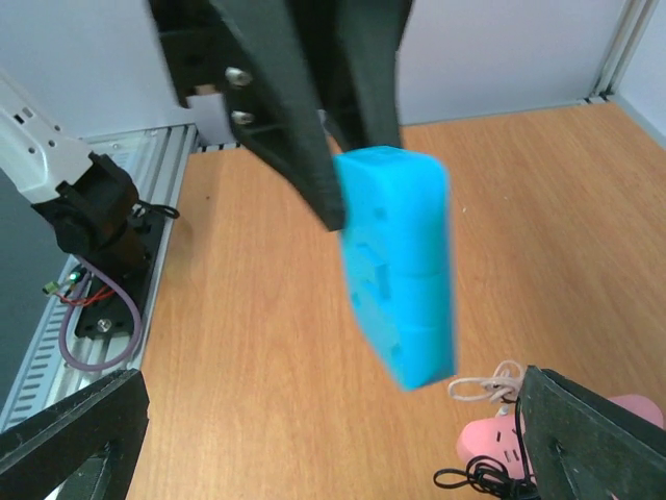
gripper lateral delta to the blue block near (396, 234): Right: 0.015 meters
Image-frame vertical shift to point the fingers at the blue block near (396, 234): Up
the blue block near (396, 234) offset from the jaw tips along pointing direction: 0.015 meters
